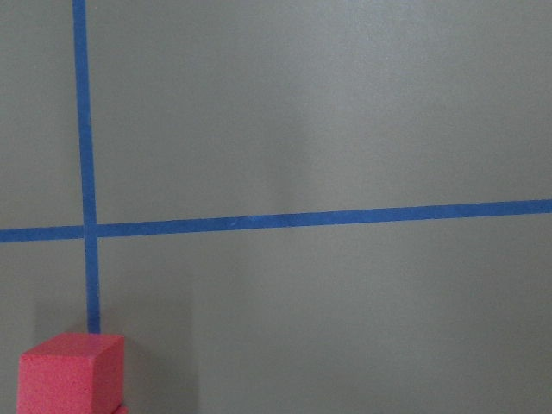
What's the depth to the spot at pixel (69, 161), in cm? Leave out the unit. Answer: 30.4
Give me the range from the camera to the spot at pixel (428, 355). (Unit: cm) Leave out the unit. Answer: 29.2
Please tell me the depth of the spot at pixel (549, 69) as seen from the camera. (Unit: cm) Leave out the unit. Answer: 29.3
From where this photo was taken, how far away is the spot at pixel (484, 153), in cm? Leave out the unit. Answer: 29.3
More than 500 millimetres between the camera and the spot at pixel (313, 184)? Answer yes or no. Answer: No
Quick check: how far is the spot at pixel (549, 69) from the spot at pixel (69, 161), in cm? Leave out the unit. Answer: 36.7
